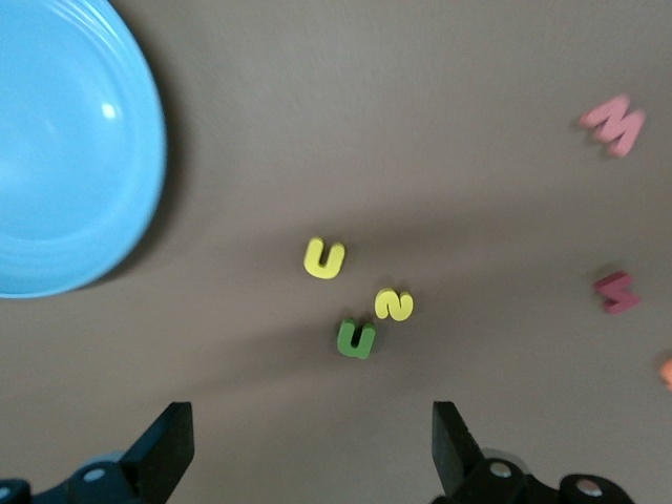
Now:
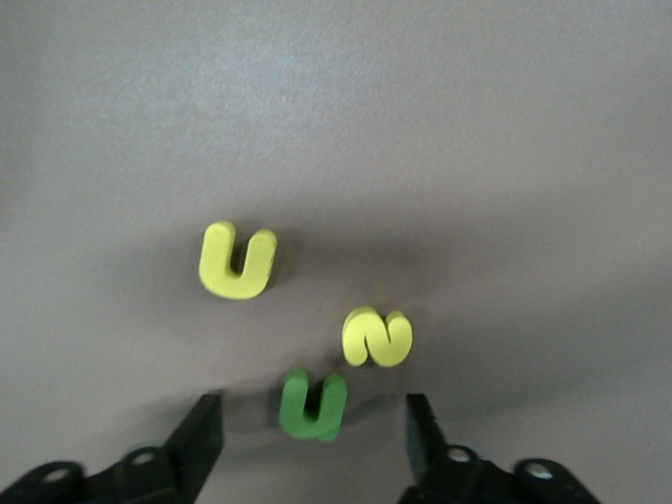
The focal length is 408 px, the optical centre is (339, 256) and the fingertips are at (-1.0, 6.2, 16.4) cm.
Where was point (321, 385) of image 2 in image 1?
[361, 328]
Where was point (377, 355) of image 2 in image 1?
[393, 314]
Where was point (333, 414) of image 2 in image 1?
[366, 344]
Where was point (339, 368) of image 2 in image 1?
[372, 320]
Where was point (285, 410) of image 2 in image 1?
[340, 339]
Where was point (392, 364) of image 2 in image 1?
[401, 320]
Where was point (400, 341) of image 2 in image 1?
[406, 307]
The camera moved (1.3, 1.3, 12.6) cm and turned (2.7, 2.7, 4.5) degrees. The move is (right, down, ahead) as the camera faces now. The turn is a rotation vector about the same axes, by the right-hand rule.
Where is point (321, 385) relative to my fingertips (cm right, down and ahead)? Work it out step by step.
Same point in image 1: (361, 328)
Lens distortion: small
Without the rotation = (361, 328) rotated by (-2.7, -2.7, -4.5) degrees = (348, 347)
Disparity in y = 347 − 385 = -38 px
Pixels from centre = 347 − 256 = 91 px
Depth = (focal length × move down − pixels from centre × move ahead) ÷ disparity = (408 × 1.3 − 91 × 12.6) ÷ (-38) = (530.4 − 1146.6) ÷ (-38) = -616.2 ÷ (-38) = 16.2 cm
Right of the camera = (x − centre x) × depth ÷ focal length = (321 − 339) × 16.2 ÷ 408 = -0.7 cm
Down from the camera = (y − centre y) × depth ÷ focal length = (385 − 256) × 16.2 ÷ 408 = 5.1 cm
Offset = (right, down, depth) − fingertips = (-0.7, 5.1, 16.2) − (-1.0, 6.2, 16.4) = (0.3, -1.1, -0.2) cm
Between the fingers? maybe
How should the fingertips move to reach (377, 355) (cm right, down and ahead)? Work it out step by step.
Same point in image 1: (393, 314)
Lens distortion: small, but the parallax is too slight for a reliable depth
Estimated depth ≈ 14.6 cm
Right of the camera = (x − centre x) × depth ÷ focal length = (377 − 339) × 14.6 ÷ 408 = 1.4 cm
Down from the camera = (y − centre y) × depth ÷ focal length = (355 − 256) × 14.6 ÷ 408 = 3.5 cm
Offset = (right, down, depth) − fingertips = (1.4, 3.5, 14.6) − (-1.0, 6.2, 16.4) = (2.4, -2.7, -1.8) cm
Between the fingers? no
